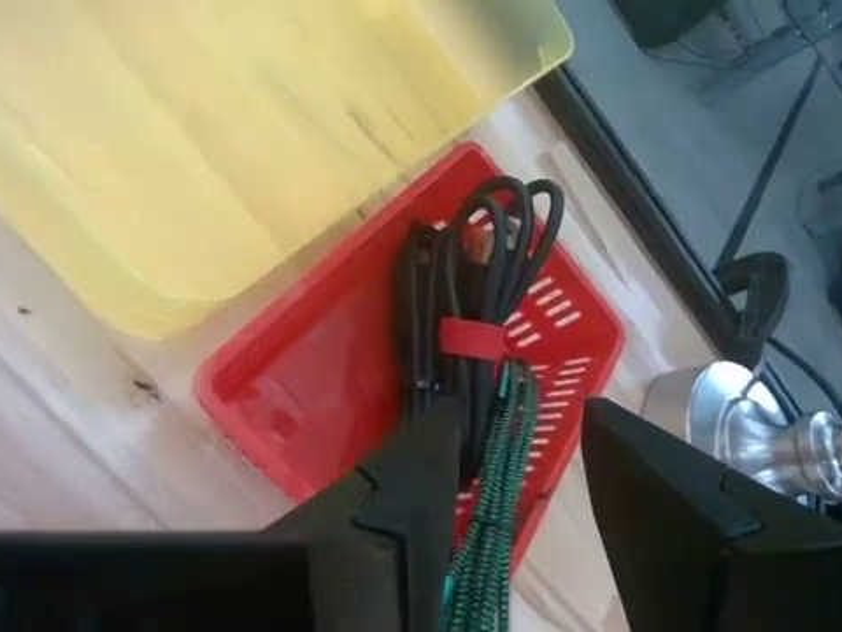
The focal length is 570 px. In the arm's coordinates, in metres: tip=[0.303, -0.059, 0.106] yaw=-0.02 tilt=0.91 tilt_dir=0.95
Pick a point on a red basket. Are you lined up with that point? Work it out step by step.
Red basket: at (297, 387)
Going straight down, the gripper lands at: (290, 464)
Offset right in the picture ≈ -0.001 m
Offset up in the picture ≈ 0.029 m
Picture right, in the arm's axes = (cos(yaw), sin(yaw)) = (cos(-0.02), sin(-0.02)) = (1.000, -0.020)
Picture up, in the arm's axes = (-sin(yaw), cos(yaw)) = (0.020, 1.000)
Move = offset right × picture right + offset up × picture up = -0.001 × (1.000, -0.020) + 0.029 × (0.020, 1.000) = (0.000, 0.029) m
Goal = tip + move = (0.303, -0.059) + (0.000, 0.029) = (0.303, -0.030) m
Distance to move = √(0.000² + 0.029²) = 0.029 m
Lined up (within 0.02 m)? 0.029 ≥ 0.02, so no
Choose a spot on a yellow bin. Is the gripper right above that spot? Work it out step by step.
Yellow bin: at (172, 130)
Going straight down, the gripper lands at: (290, 464)
Offset right in the picture ≈ -0.059 m
Offset up in the picture ≈ 0.123 m
Picture right, in the arm's axes = (cos(yaw), sin(yaw)) = (cos(-0.02), sin(-0.02)) = (1.000, -0.020)
Picture up, in the arm's axes = (-sin(yaw), cos(yaw)) = (0.020, 1.000)
Move = offset right × picture right + offset up × picture up = -0.059 × (1.000, -0.020) + 0.123 × (0.020, 1.000) = (-0.057, 0.124) m
Goal = tip + move = (0.303, -0.059) + (-0.057, 0.124) = (0.246, 0.065) m
Distance to move = √((-0.057)² + 0.124²) = 0.136 m
Lined up (within 0.02 m)? 0.136 ≥ 0.02, so no
